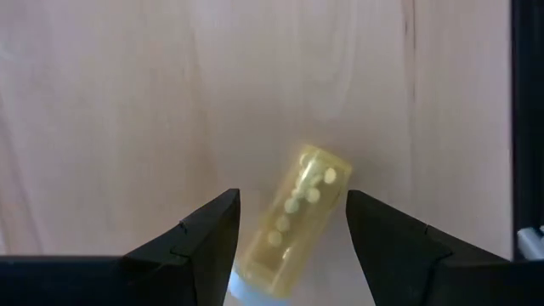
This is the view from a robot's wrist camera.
Input: If I'm looking through this camera, how far away is the spot at (223, 221)?
Output: 0.077 m.
Input: Where along the depth axis is the spot at (76, 89), counting from the camera?
Output: 0.107 m.
Input: Estimate how far the spot at (76, 89) lies from the spot at (327, 289) in the physical scene.
Output: 0.139 m.
